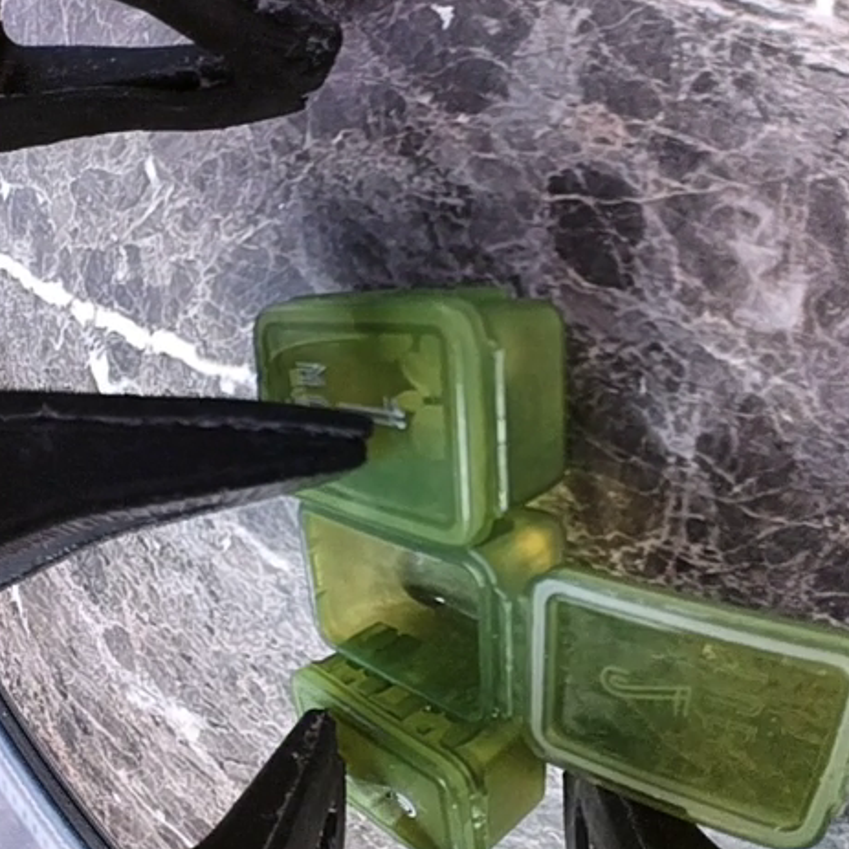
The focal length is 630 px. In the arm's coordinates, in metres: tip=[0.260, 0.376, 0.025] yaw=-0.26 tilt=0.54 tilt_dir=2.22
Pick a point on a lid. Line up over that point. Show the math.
Lid: at (717, 712)
Where the gripper would land: (456, 737)
Gap right in the image: about 0.039 m
Gap up in the image: about 0.026 m
Image right, in the arm's axes = (cos(yaw), sin(yaw)) = (cos(-0.26), sin(-0.26)) = (0.966, -0.257)
Image up, in the arm's axes = (-sin(yaw), cos(yaw)) = (0.257, 0.966)
Move = gap right * image right + gap up * image up = 0.039 * (0.966, -0.257) + 0.026 * (0.257, 0.966) = (0.044, 0.015) m
Target = tip + move = (0.260, 0.376) + (0.044, 0.015) = (0.304, 0.391) m
Distance to move = sqrt(0.044^2 + 0.015^2) = 0.046 m
Lined up before the move (within 0.02 m)? 0.046 >= 0.02, so no
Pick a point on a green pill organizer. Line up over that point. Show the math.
Green pill organizer: at (457, 371)
Where the gripper would land: (456, 737)
Gap right in the image: about 0.007 m
Gap up in the image: about 0.059 m
Image right, in the arm's axes = (cos(yaw), sin(yaw)) = (cos(-0.26), sin(-0.26)) = (0.966, -0.257)
Image up, in the arm's axes = (-sin(yaw), cos(yaw)) = (0.257, 0.966)
Move = gap right * image right + gap up * image up = 0.007 * (0.966, -0.257) + 0.059 * (0.257, 0.966) = (0.022, 0.055) m
Target = tip + move = (0.260, 0.376) + (0.022, 0.055) = (0.282, 0.431) m
Distance to move = sqrt(0.022^2 + 0.055^2) = 0.059 m
Lined up before the move (within 0.02 m)? 0.059 >= 0.02, so no
